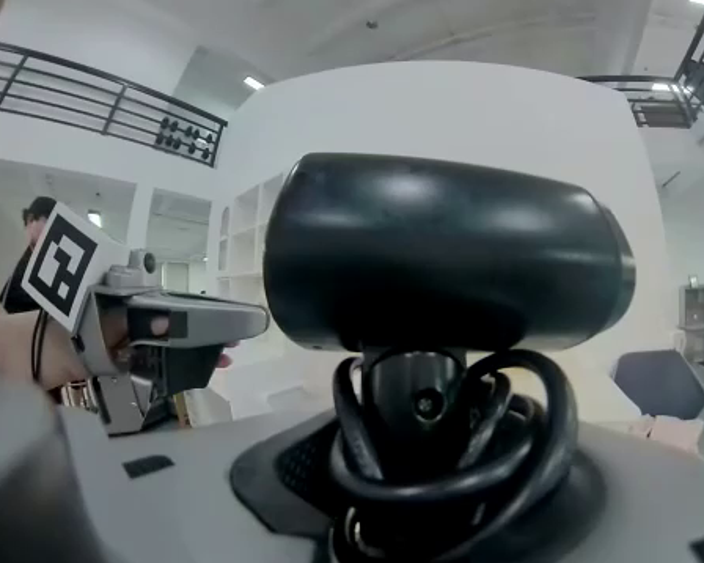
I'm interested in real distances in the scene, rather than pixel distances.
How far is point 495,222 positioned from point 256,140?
2897 mm

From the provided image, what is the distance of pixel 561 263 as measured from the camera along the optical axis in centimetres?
5.9

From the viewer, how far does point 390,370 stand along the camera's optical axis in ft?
0.266

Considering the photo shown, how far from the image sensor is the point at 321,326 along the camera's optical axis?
8.7 cm

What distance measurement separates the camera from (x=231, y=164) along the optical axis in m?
2.706

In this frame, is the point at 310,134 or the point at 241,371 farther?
the point at 310,134

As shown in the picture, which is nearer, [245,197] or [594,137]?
[594,137]

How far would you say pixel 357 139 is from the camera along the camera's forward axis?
4.531 feet

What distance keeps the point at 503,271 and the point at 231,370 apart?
4.266ft

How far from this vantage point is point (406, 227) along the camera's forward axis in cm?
7.0

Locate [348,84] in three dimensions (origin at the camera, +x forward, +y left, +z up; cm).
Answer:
(150.9, 10.6, 146.1)

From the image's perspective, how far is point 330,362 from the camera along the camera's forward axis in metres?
1.369

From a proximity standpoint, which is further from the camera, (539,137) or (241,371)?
(241,371)

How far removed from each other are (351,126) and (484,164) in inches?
37.62

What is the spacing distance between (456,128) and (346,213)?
1.247m

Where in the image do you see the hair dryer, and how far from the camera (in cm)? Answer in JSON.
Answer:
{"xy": [445, 257], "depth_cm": 6.7}

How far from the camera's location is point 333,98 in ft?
5.220

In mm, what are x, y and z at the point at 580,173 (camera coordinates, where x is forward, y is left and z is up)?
(614, -874, 450)
